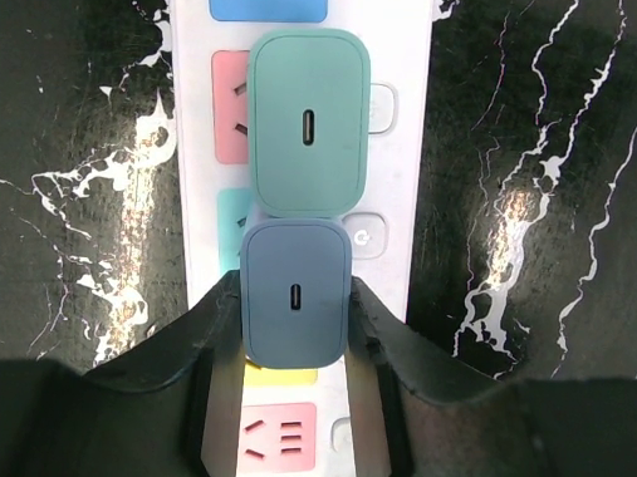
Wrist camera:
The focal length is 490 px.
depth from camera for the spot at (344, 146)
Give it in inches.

4.6 inches

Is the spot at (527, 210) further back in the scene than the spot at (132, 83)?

Yep

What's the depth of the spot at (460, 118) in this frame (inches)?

7.4 inches

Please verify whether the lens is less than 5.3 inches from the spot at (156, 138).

Nope

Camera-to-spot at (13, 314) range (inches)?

7.6 inches

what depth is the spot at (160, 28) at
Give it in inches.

6.4 inches

